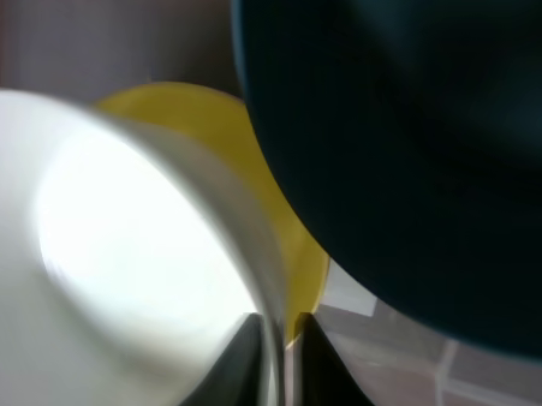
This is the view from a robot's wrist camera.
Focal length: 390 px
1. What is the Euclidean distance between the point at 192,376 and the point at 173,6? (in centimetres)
A straight line from the point at 192,376 to the point at 173,6 would be 16.8 centimetres long.
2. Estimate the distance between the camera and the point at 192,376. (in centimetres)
Measured from the camera, the point at 192,376 is 14.3 centimetres away.
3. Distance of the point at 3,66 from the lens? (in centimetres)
Relative to the camera, the point at 3,66 sits at a depth of 22.1 centimetres.
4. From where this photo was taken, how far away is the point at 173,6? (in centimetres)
From the lens, the point at 173,6 is about 19.0 centimetres away.
